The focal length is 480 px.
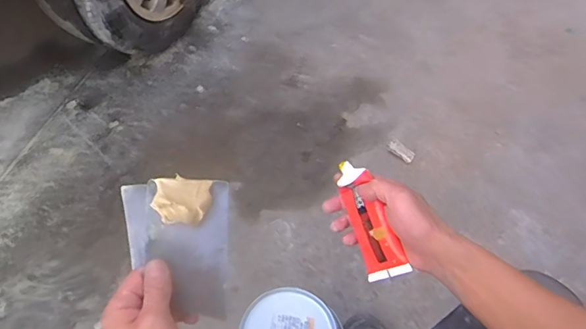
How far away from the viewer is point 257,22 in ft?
4.51

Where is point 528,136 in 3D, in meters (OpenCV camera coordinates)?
(0.578, -0.069, 1.170)

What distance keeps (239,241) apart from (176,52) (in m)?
0.59

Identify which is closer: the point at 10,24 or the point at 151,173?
the point at 151,173

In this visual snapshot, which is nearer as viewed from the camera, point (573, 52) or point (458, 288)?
point (458, 288)

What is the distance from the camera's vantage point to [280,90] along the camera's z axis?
1243mm

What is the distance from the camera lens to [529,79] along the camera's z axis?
4.236ft

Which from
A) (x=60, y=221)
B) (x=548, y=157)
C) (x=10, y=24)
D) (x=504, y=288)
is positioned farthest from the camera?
(x=10, y=24)

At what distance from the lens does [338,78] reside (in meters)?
1.26

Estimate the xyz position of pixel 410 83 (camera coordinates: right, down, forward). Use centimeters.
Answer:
(31.5, -21.8, 127.6)

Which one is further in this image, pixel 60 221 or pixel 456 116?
pixel 456 116

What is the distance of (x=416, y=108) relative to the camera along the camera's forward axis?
1213mm

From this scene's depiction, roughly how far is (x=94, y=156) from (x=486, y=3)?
1205mm

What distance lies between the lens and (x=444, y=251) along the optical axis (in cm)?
45.5

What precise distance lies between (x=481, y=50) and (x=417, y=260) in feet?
3.49

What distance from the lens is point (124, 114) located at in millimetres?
1179

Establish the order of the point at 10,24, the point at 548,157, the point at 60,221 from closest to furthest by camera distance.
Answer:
the point at 60,221, the point at 548,157, the point at 10,24

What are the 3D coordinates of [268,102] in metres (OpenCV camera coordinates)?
(-0.063, -0.157, 1.217)

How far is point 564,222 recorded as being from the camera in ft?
3.36

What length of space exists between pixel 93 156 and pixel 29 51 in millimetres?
409

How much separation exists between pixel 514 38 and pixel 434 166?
56.8 centimetres

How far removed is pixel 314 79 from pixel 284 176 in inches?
12.77

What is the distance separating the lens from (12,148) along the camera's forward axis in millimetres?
1111
